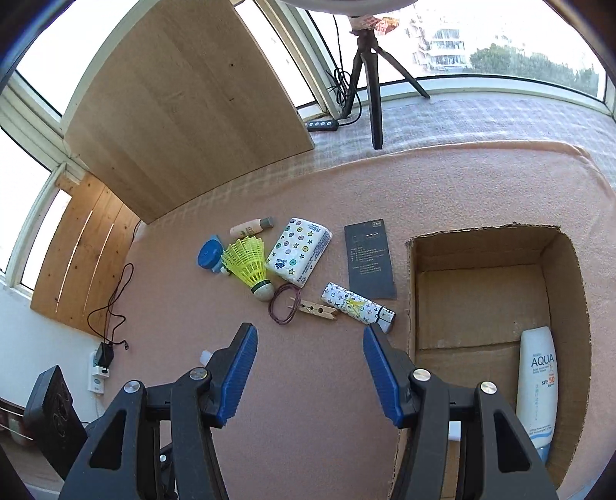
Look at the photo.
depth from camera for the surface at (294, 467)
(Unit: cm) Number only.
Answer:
19.5
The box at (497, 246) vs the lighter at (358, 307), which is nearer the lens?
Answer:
box
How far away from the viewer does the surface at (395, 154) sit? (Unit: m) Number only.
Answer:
0.304
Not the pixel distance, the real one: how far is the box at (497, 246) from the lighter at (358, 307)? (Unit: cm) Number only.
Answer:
15.2
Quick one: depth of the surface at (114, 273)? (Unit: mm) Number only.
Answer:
548
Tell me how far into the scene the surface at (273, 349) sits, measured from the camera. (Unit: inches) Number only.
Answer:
10.5
